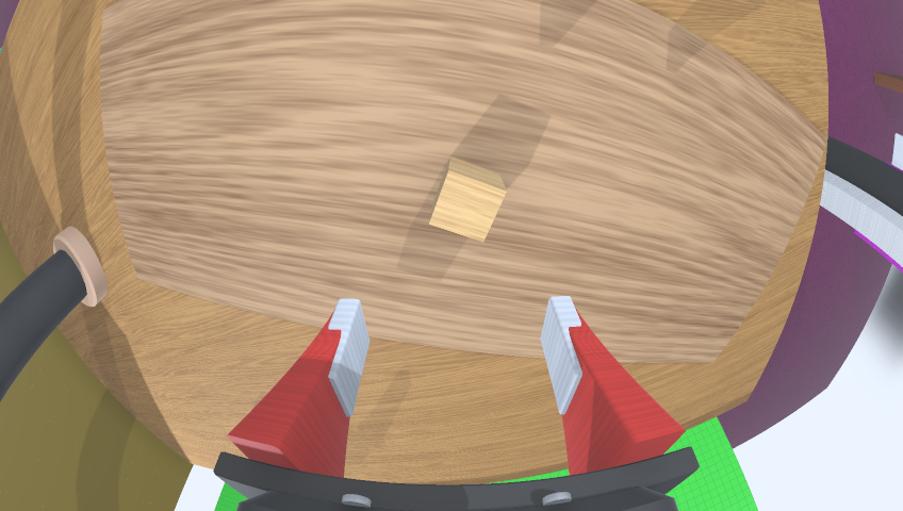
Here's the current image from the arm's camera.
With respect to the gripper tips, the lateral displacement of the spot at (512, 28) is 1.0 inches right.
I need to move sideways to line up with the cube, and the move is 0.2 inches right.
The straight-line distance between the gripper tips and the spot at (724, 228) is 7.7 inches.
